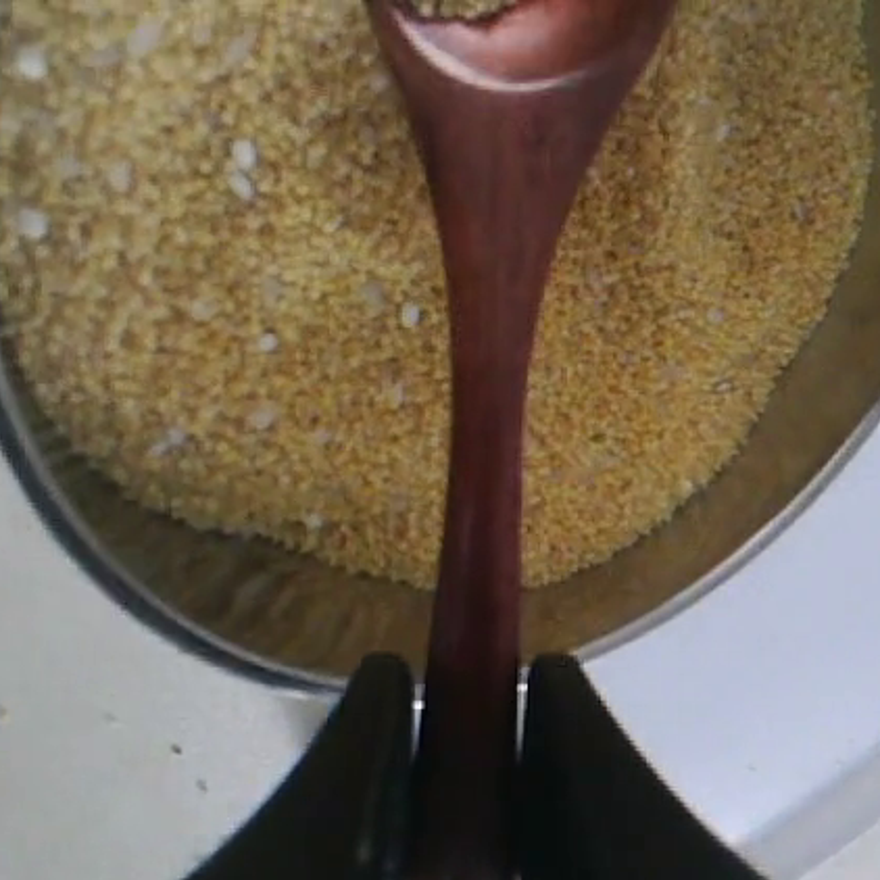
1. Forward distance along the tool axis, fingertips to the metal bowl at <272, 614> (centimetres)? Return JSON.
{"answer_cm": 1.5}
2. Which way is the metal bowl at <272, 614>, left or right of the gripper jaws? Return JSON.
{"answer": "left"}
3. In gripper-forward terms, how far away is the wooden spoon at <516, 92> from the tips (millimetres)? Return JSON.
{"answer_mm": 16}
